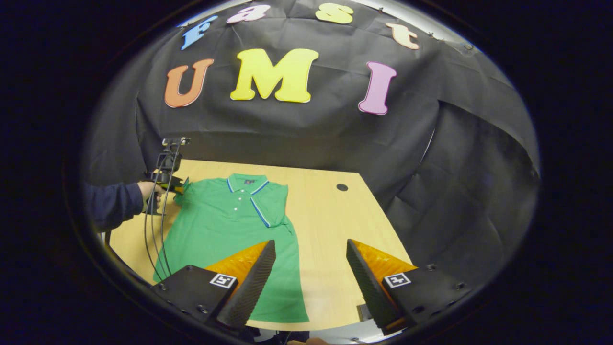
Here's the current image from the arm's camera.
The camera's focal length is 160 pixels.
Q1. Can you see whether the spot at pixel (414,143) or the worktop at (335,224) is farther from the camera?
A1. The more distant is the spot at pixel (414,143).

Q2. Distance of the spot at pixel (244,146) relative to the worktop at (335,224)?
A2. They're about 55.3 cm apart.

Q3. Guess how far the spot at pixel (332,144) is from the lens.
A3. Roughly 69.7 cm from the viewpoint.

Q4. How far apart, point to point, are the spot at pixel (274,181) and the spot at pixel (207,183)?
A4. About 29.4 cm apart.

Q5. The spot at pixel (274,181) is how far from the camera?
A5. The spot at pixel (274,181) sits about 64.0 cm away.

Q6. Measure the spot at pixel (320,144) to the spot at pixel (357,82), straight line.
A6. Close to 37.3 cm.

